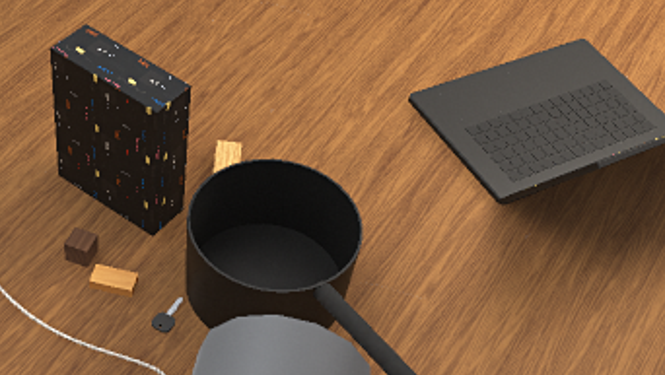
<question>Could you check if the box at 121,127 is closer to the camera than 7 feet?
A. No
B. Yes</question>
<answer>B</answer>
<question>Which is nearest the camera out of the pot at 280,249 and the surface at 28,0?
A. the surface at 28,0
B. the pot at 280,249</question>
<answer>B</answer>
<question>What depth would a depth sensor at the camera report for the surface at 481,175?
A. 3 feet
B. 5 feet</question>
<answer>B</answer>
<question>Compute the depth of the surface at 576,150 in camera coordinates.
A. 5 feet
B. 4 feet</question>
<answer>A</answer>
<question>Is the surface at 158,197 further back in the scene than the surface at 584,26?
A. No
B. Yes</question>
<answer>A</answer>
